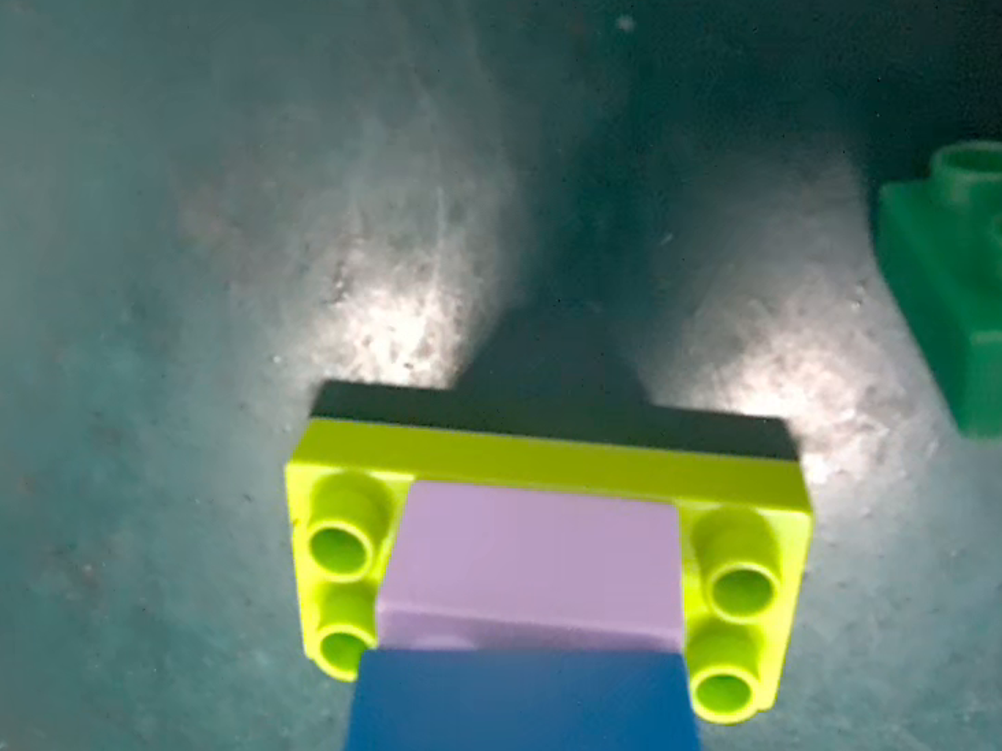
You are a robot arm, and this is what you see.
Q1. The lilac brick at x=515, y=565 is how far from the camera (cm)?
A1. 9.3

